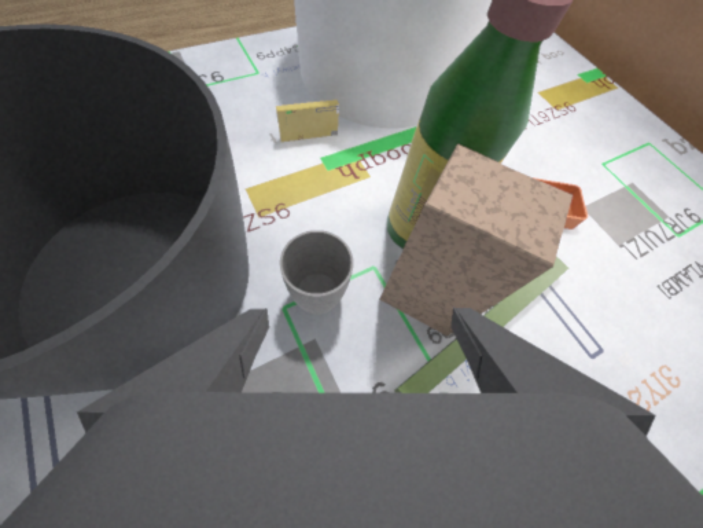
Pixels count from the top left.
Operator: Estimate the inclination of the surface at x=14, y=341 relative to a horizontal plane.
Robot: about 82 deg
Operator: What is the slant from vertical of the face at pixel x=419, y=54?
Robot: about 1 deg
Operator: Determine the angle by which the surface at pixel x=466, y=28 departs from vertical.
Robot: about 1 deg
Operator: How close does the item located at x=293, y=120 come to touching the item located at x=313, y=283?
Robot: about 5.6in
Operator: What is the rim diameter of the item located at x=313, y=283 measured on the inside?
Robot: about 1.7in
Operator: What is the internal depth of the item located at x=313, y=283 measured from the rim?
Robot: about 2.2in
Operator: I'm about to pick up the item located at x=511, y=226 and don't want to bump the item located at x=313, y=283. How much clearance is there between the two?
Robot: about 1.0in
